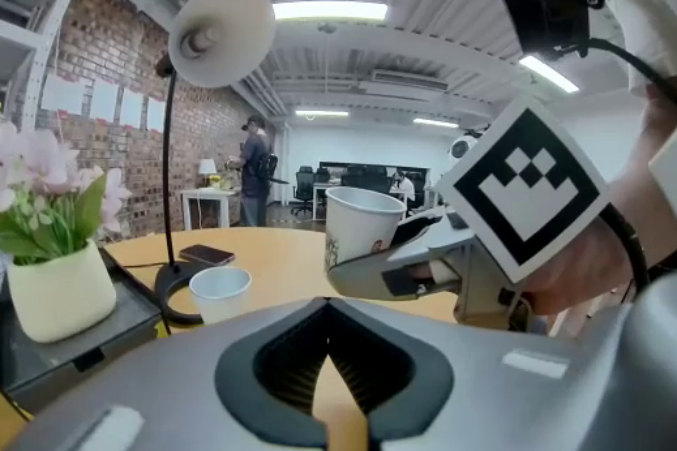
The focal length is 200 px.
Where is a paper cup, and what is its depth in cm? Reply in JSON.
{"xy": [364, 219], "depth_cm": 14.8}
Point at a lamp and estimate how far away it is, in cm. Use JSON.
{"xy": [222, 34], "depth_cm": 21.1}
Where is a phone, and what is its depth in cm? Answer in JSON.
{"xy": [201, 254], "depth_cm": 43.5}
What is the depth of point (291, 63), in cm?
294.9
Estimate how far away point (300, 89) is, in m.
3.610
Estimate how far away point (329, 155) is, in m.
4.611
